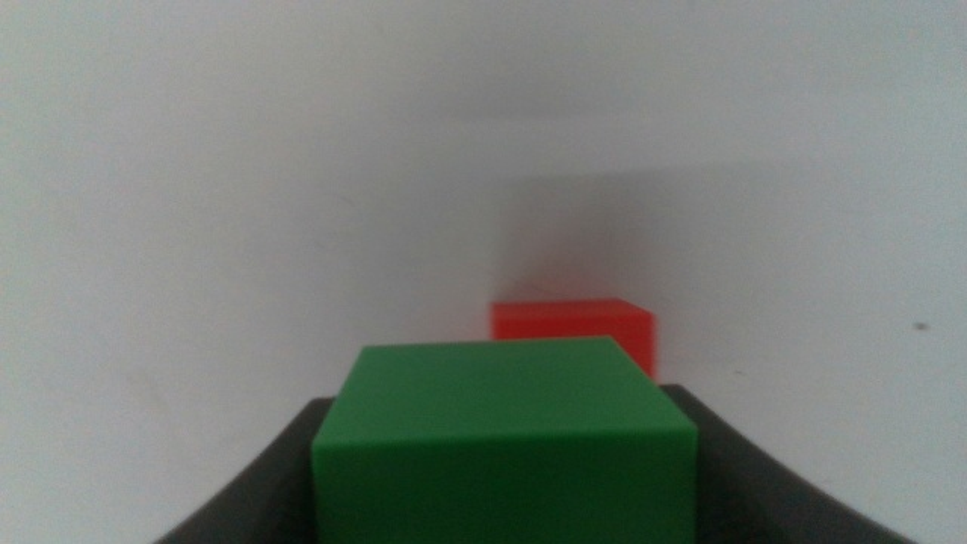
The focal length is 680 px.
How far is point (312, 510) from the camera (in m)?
0.10
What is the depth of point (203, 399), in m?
0.25
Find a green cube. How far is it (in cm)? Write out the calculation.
Pixel: (515, 440)
Edge pixels: (313, 441), (695, 441)
Size in pixels = 695 - 313 = 382 px
Real size ≈ 5.5 cm
Distance from the camera = focal length × real size / size in pixels = 680 × 5.5 / 382 = 9.8 cm
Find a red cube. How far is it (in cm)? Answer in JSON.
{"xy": [612, 318], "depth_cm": 23.3}
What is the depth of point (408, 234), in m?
0.25
